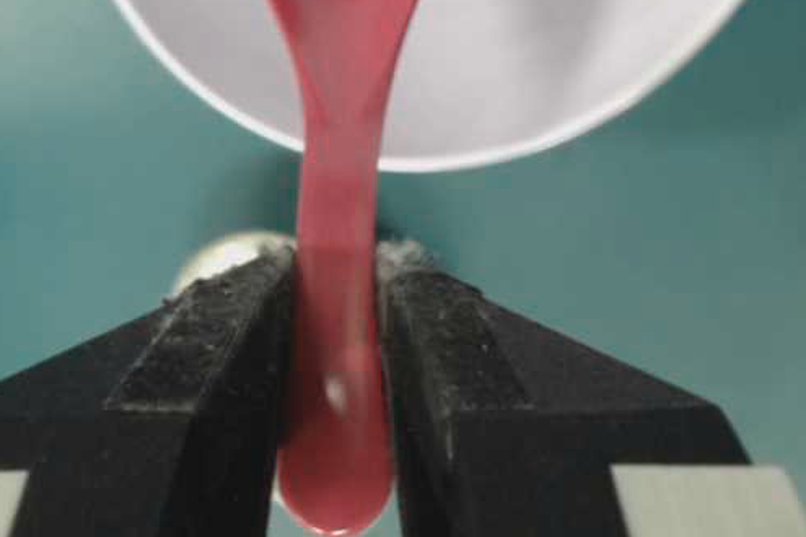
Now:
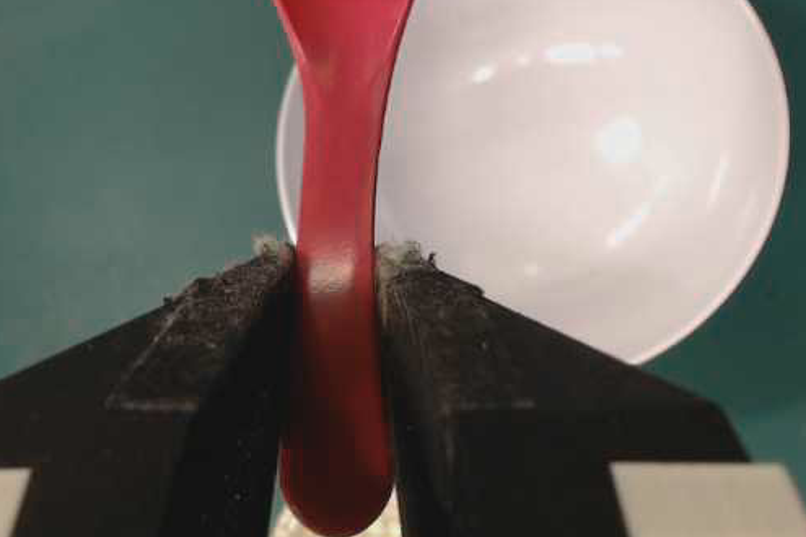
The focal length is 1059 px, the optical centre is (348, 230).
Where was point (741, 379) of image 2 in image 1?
[759, 74]
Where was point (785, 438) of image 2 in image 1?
out of view
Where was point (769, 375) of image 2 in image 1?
[797, 64]
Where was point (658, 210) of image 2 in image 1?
out of view
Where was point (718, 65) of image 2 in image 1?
out of view
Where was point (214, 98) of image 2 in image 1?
out of view
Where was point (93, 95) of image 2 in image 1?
out of view
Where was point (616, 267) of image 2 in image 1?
out of view
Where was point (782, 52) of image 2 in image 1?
out of view
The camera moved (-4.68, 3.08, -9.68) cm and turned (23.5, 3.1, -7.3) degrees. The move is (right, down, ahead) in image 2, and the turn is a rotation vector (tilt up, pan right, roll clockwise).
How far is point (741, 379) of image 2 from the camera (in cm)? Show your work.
Match in image 1: (759, 74)
Lens distortion: small
Without the rotation = (759, 74) rotated by (-23.5, -3.1, 7.3) degrees = (695, 566)
Shift in y = 566 - 379 = 187 px
Pixels from centre = 566 - 230 = 336 px
Depth = (focal length × move down - pixels from centre × move ahead) / shift = (1059 × 3.08 - 336 × (-9.68)) / 187 = (3261.72 - (-3252.48)) / 187 = 6514.2 / 187 = 34.8 cm
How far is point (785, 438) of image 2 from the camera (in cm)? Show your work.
Match in image 1: out of view, so can't triangulate
Estimated depth ≈ 34.2 cm
